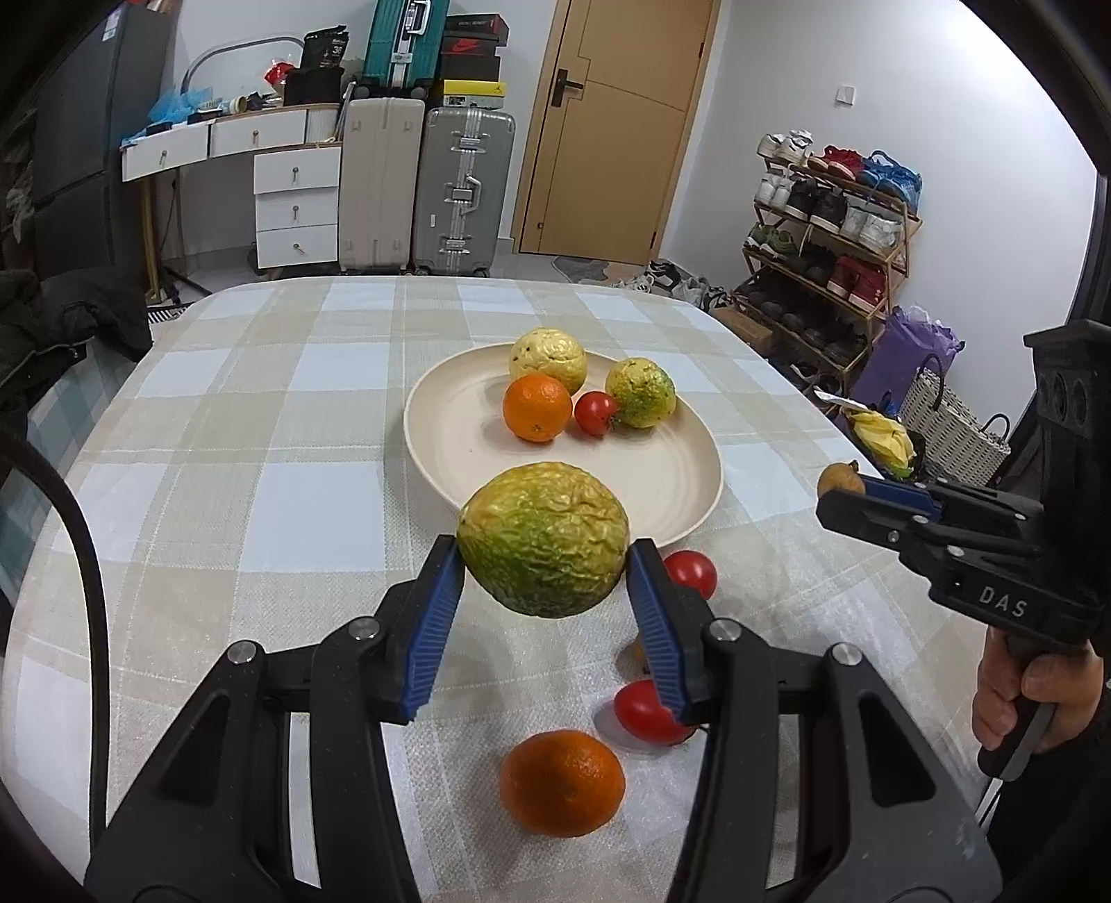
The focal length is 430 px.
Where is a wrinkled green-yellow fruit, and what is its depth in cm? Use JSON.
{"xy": [541, 534], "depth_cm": 10.2}
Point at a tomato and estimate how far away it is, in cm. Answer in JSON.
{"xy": [638, 710], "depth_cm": 13.2}
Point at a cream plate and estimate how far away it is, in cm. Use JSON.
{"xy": [665, 471], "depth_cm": 27.2}
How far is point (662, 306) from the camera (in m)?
0.558
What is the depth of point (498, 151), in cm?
134.1
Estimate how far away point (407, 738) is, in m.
0.125
